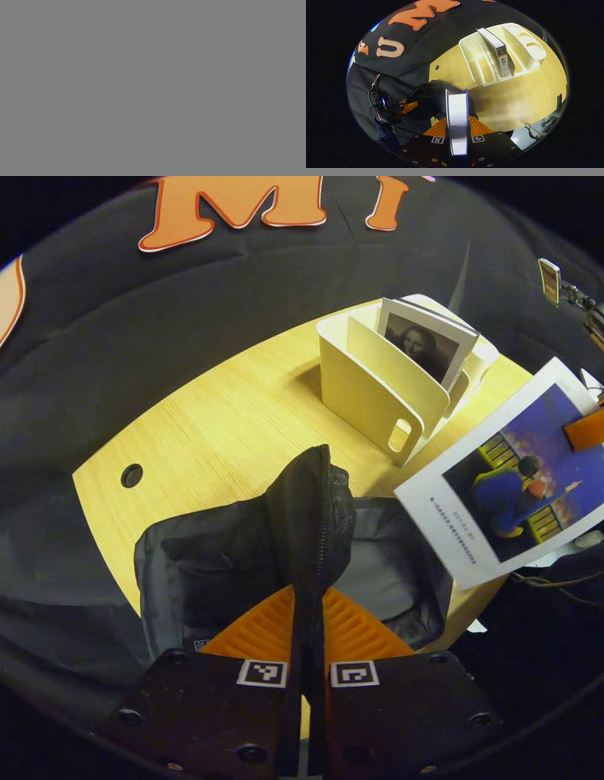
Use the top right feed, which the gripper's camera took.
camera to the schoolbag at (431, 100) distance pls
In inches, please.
Approximately 13.6in.
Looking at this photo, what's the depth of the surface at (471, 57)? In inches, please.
It's 15.0in away.
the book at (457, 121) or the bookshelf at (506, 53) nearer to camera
The book, I think.
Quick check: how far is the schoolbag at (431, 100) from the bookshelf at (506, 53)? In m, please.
Close to 0.366m.
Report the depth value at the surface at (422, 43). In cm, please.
It's 47.5cm away.
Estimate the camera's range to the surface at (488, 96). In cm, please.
Close to 35.4cm.
